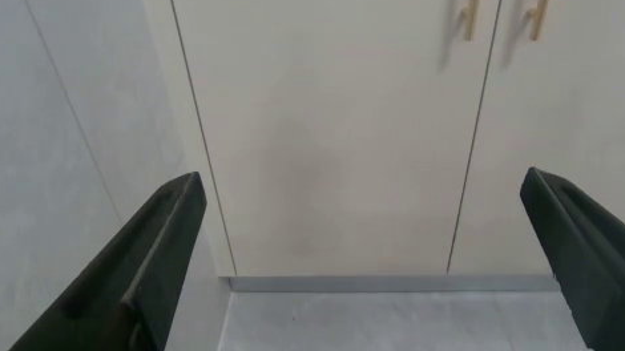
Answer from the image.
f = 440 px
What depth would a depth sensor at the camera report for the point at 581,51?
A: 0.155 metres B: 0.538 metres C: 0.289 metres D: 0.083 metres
B
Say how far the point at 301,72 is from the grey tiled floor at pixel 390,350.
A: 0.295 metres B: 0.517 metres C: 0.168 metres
B
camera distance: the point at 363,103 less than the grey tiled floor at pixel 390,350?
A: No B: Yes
B
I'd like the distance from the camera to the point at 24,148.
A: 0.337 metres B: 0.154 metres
A
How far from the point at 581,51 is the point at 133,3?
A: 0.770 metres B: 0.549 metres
B
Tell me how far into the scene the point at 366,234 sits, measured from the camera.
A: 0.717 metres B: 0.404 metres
A
